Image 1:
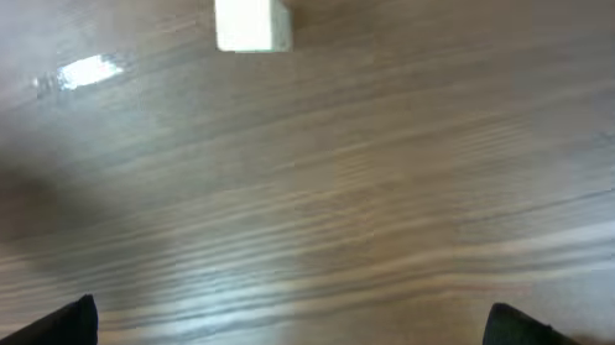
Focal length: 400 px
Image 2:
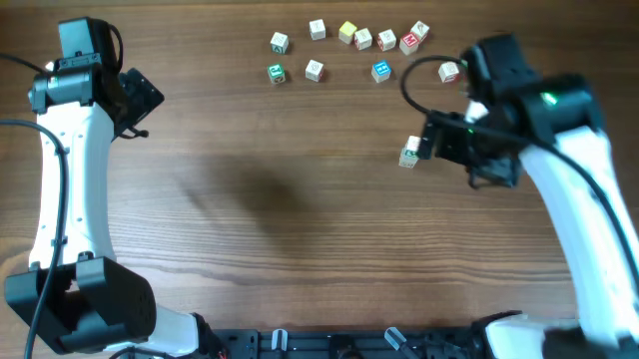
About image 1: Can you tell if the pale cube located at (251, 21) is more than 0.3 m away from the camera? No
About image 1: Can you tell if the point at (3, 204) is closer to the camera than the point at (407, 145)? No
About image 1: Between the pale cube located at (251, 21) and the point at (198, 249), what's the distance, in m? 0.223 m
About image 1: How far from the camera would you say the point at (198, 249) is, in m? 0.365 m
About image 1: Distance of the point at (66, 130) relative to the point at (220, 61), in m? 0.158 m
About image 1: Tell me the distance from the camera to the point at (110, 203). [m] 0.362 m
